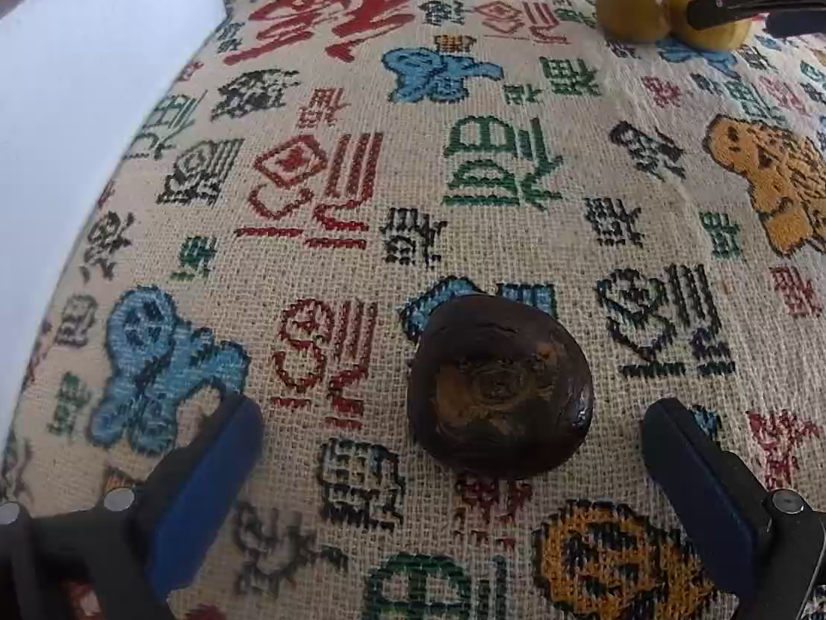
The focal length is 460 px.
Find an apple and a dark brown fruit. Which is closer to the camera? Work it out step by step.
Apple: at (722, 38), depth ≈ 21.9 cm
Dark brown fruit: at (500, 387), depth ≈ 8.9 cm
Depths: 8.9 < 21.9
Closer: dark brown fruit
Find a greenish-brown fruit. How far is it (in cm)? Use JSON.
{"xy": [632, 7], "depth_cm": 21.1}
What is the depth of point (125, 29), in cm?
16.2
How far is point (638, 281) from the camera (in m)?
0.133
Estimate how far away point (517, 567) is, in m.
0.088
